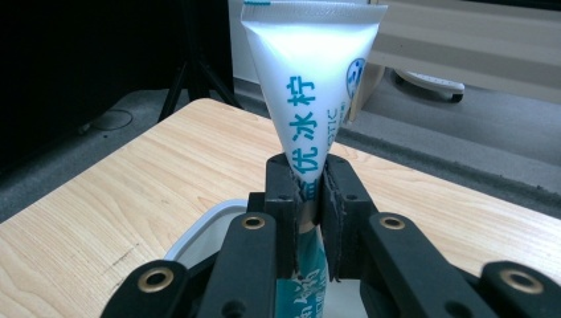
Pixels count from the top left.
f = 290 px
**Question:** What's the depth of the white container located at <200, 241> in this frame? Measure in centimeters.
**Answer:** ~18.7 centimeters

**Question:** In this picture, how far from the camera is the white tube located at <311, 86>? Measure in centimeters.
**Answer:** ~7.9 centimeters

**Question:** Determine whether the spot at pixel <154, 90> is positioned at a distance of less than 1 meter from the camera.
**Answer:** no

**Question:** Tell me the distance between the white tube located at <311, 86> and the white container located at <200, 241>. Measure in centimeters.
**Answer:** ~14.5 centimeters

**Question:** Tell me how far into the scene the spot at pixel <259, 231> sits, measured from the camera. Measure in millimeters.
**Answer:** ~67 millimeters

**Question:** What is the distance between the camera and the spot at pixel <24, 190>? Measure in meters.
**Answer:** ~1.181 meters

